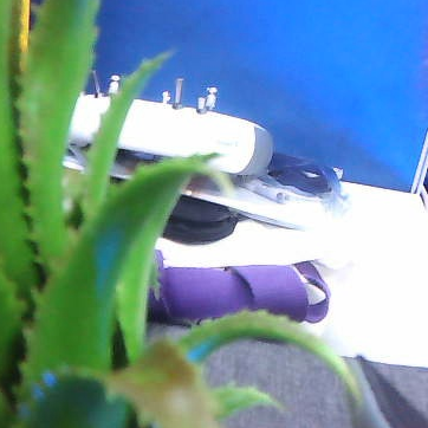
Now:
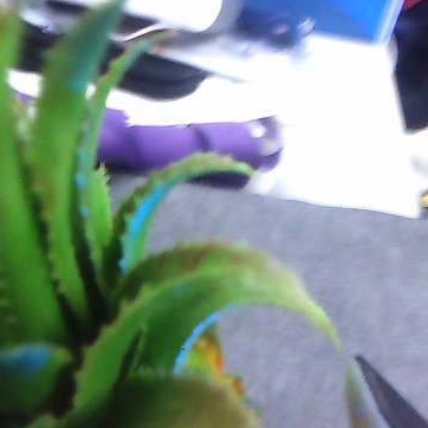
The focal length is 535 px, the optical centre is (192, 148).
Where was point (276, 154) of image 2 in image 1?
[323, 302]
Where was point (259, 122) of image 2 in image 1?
[302, 265]
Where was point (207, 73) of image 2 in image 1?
[243, 216]
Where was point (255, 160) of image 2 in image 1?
[302, 309]
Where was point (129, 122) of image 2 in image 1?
[165, 263]
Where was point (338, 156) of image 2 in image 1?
[391, 307]
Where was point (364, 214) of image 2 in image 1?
out of view
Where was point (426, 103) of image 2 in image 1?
out of view
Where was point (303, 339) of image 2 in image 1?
out of view
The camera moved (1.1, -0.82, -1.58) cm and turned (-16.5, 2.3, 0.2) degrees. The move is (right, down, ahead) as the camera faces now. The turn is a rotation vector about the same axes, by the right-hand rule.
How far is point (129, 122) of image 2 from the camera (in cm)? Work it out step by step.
In image 1: (165, 263)
Lens distortion: small
Without the rotation = (165, 263) rotated by (16.5, -2.3, -0.2) degrees = (144, 107)
Shift in x = 144 - 129 = 15 px
Pixels from centre = 144 - 192 = -48 px
Depth = (focal length * move right - pixels from centre * move ahead) / shift = (535 * 1.1 - (-48) * (-1.58)) / 15 = (588.5 - 75.84) / 15 = 512.66 / 15 = 34.2 cm
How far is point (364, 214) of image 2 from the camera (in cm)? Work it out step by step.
In image 1: out of view, so can't triangulate
Depth by eye: about 34.9 cm
